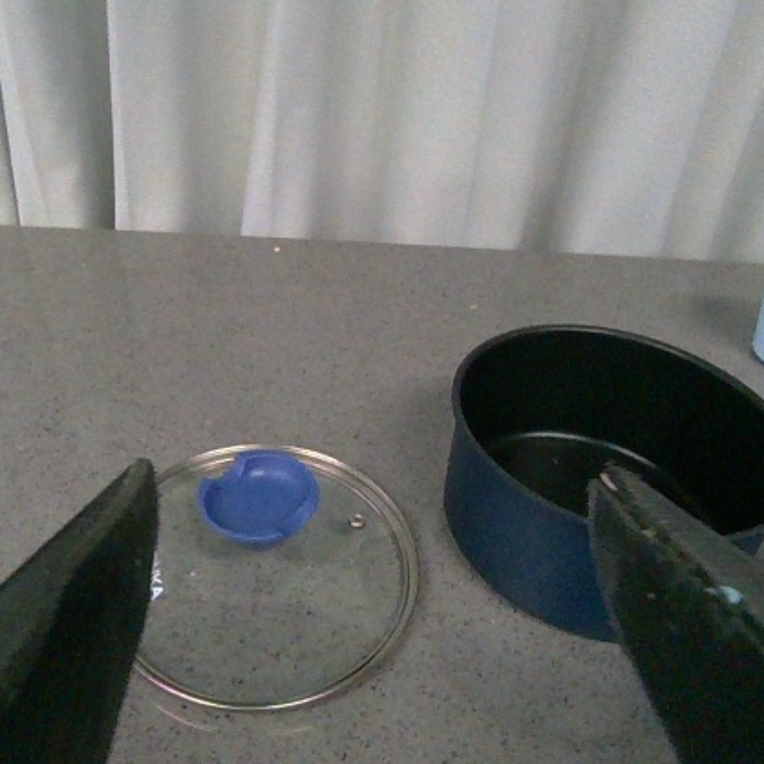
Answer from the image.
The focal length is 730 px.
Lateral shift needed to align the end effector with the pot at x=505, y=519?
8.7 cm to the right
Where's the lid at x=287, y=602 relative to the claw, left or right?
Left
What forward advance puts the fingertips level with the lid at x=287, y=602?
17.3 cm
Give the depth of the pot at x=505, y=519 relative to the camera.
34.2 cm
vertical distance from gripper axis to the pot at x=505, y=519 (tool frame)?
17.6 cm down
